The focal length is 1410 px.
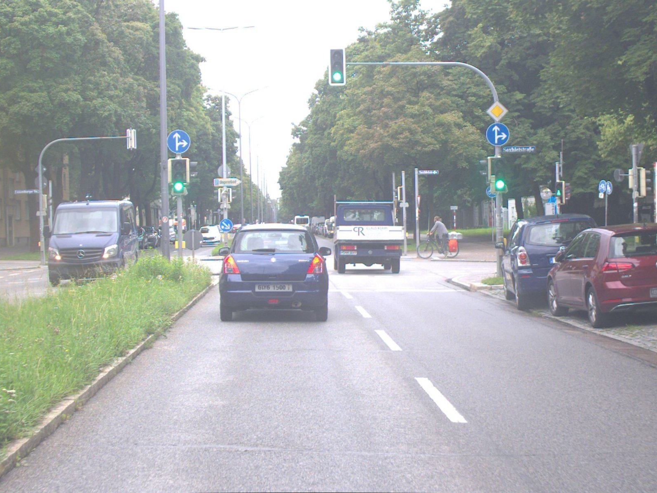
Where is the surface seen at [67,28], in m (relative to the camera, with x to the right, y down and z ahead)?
(-12.62, -10.49, 67.83)

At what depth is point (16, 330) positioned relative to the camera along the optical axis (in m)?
12.5

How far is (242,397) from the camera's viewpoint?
12.3 m

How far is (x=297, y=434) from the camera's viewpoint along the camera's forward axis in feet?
33.2

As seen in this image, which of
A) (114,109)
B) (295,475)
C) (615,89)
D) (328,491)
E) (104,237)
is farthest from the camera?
(114,109)

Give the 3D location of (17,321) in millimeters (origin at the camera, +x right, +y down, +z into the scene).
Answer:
(-3013, 720, 13577)

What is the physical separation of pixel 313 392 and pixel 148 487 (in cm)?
467

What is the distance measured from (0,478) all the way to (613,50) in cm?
1919

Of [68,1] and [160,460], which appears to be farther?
[68,1]

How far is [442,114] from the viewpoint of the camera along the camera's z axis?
229ft

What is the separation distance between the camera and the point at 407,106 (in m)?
69.9

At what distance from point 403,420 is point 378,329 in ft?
29.2

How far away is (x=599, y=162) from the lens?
238 ft

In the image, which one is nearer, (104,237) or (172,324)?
(172,324)

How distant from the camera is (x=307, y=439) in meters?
9.91

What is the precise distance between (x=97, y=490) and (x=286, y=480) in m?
1.12

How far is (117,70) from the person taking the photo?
69681 mm

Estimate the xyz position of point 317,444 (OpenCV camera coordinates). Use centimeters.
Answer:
(-8, 137, 978)

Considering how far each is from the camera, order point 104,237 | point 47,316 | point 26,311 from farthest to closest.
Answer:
point 104,237 > point 47,316 > point 26,311

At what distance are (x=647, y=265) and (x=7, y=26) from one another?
5312 centimetres

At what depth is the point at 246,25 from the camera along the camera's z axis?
64125mm

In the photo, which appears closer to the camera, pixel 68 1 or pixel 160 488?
pixel 160 488

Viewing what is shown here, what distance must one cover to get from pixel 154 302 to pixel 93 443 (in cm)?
1014
